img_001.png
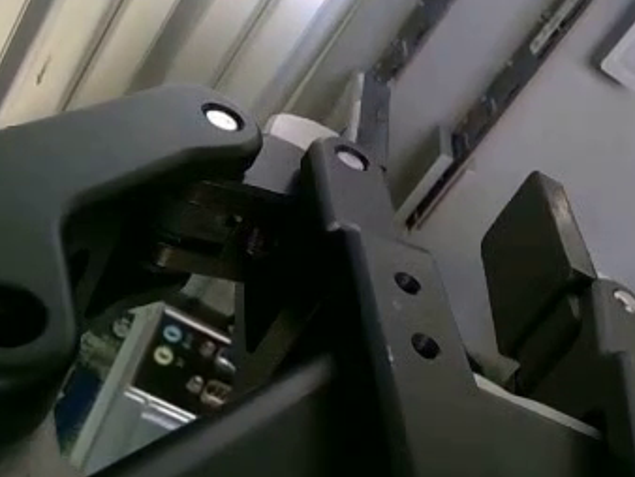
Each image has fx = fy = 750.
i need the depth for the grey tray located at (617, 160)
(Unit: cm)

25.7

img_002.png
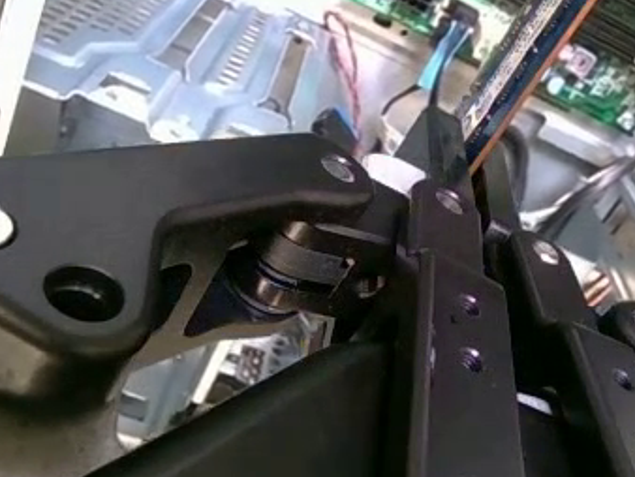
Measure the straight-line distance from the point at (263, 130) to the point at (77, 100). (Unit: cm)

5.0

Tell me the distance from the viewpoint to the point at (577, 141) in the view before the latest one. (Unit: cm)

25.4

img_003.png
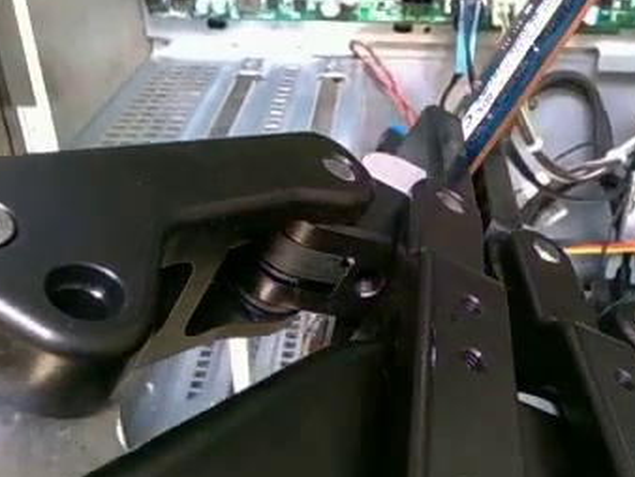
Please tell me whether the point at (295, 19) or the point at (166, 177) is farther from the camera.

point at (295, 19)

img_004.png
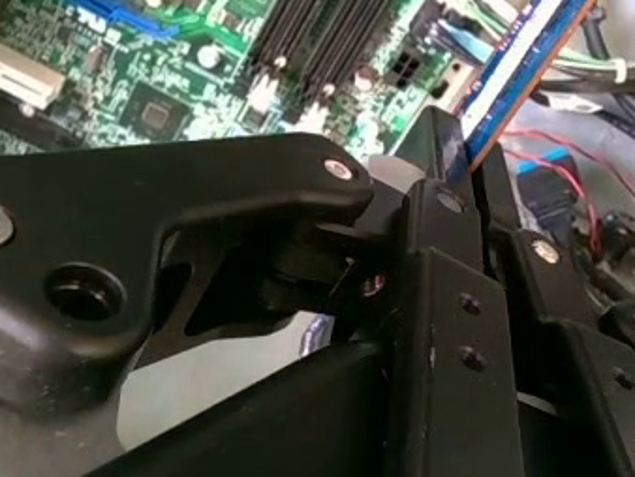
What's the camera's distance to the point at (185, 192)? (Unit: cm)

9.2

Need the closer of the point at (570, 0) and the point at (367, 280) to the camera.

point at (367, 280)

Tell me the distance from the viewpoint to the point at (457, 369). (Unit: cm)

7.9

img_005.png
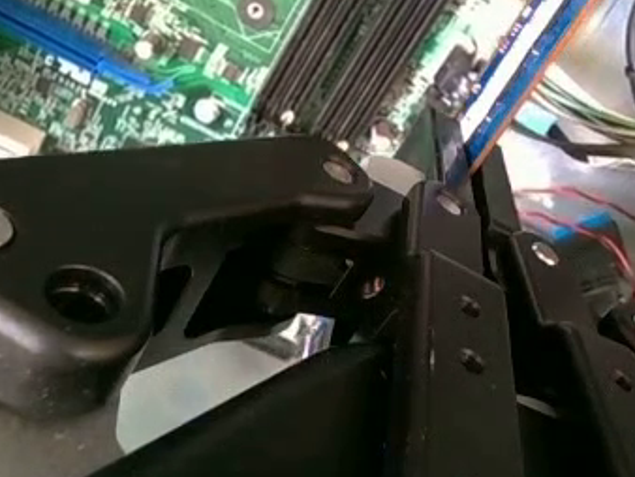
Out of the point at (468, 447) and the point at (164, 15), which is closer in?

point at (468, 447)

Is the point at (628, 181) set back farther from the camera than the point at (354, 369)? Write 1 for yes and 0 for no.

1

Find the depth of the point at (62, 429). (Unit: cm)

7.2

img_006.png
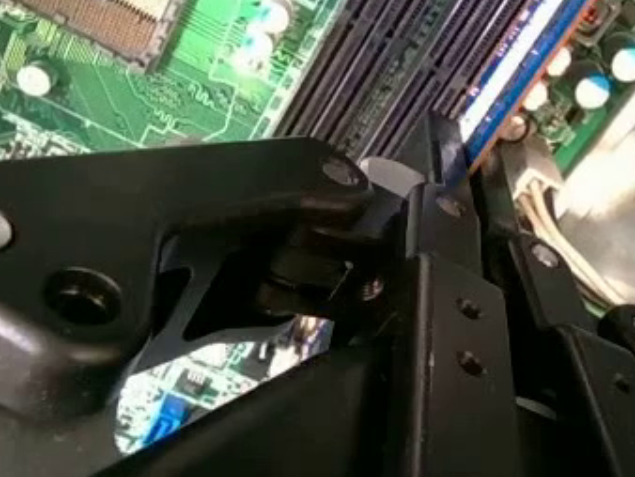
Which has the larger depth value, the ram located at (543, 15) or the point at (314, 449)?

ram located at (543, 15)

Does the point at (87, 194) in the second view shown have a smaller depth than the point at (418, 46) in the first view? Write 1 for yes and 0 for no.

1

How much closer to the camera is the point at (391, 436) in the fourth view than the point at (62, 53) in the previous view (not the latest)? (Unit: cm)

16.7

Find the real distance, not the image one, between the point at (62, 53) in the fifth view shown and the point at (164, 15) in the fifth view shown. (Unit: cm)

3.3

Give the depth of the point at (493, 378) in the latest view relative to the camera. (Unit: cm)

8.1

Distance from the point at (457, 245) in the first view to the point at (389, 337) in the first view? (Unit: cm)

21.0

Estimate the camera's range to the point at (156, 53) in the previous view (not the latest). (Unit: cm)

24.4

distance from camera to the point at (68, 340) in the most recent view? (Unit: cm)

6.8

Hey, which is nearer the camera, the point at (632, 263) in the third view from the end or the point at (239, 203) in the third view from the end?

point at (239, 203) in the third view from the end

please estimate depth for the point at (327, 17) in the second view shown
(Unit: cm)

33.3

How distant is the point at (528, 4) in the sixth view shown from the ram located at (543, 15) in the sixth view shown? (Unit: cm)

0.7

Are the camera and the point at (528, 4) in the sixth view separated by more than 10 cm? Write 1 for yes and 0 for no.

1

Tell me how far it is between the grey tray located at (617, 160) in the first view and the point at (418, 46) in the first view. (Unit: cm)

9.0

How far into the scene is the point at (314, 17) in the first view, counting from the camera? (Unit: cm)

24.6

